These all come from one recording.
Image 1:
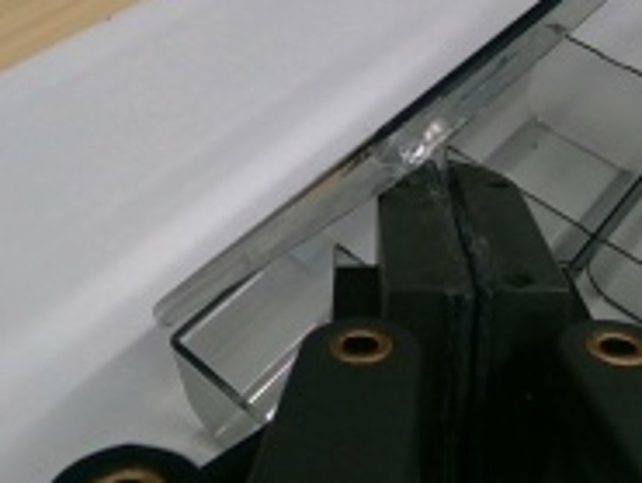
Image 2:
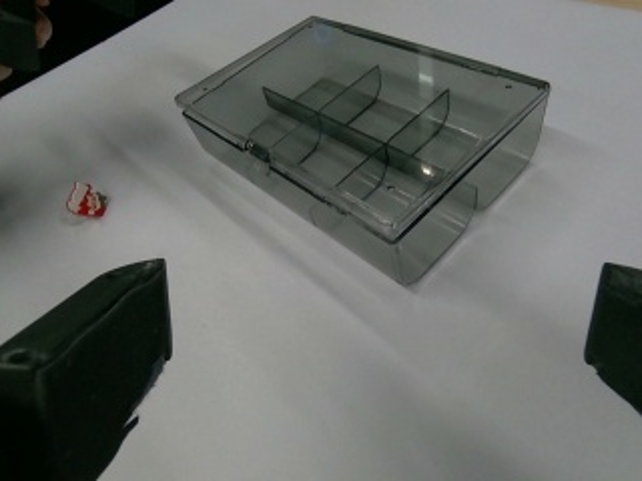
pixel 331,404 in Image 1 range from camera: 0.065 m
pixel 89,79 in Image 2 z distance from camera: 0.459 m
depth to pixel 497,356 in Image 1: 0.078 m
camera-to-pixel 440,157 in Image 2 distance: 0.261 m
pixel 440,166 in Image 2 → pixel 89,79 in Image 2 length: 0.394 m
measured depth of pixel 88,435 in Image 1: 0.228 m
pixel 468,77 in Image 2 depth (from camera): 0.244 m
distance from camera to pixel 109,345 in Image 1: 0.246 m
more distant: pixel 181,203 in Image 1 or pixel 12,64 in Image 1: pixel 12,64 in Image 1
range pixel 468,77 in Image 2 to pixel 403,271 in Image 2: 0.123 m
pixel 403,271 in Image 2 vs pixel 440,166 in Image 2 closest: pixel 403,271 in Image 2
